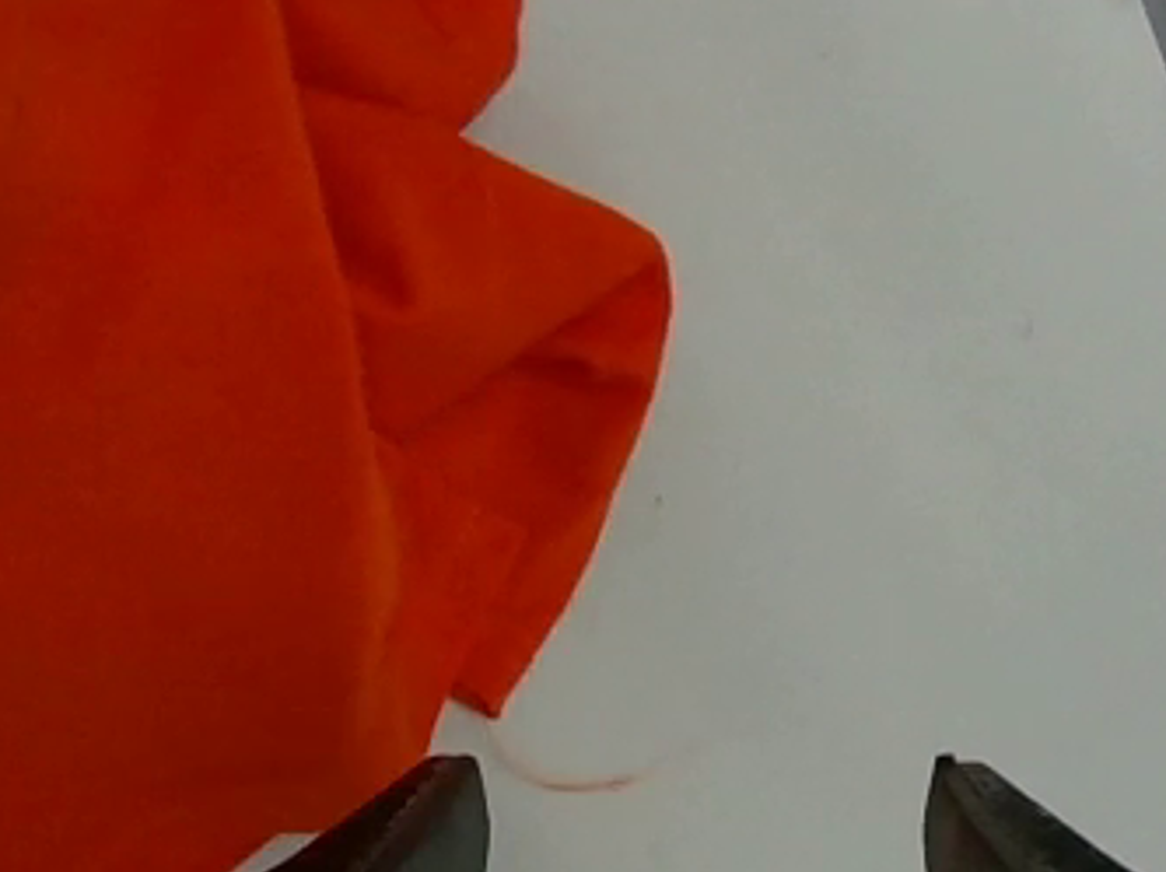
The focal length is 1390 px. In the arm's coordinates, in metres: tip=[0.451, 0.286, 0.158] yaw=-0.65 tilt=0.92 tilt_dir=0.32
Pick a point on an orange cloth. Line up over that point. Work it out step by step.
Orange cloth: at (131, 414)
Where the gripper would land: (337, 647)
Offset right in the picture ≈ -0.030 m
Offset up in the picture ≈ 0.039 m
Picture right, in the arm's axes = (cos(yaw), sin(yaw)) = (cos(-0.65), sin(-0.65)) = (0.796, -0.605)
Picture up, in the arm's axes = (-sin(yaw), cos(yaw)) = (0.605, 0.796)
Move = offset right * picture right + offset up * picture up = -0.030 * (0.796, -0.605) + 0.039 * (0.605, 0.796) = (0.000, 0.049) m
New position = tip + move = (0.451, 0.286) + (0.000, 0.049) = (0.451, 0.335) m
Length of the move = sqrt(0.000^2 + 0.049^2) = 0.049 m
Lined up to begin with (within 0.02 m)? 0.049 >= 0.02, so no
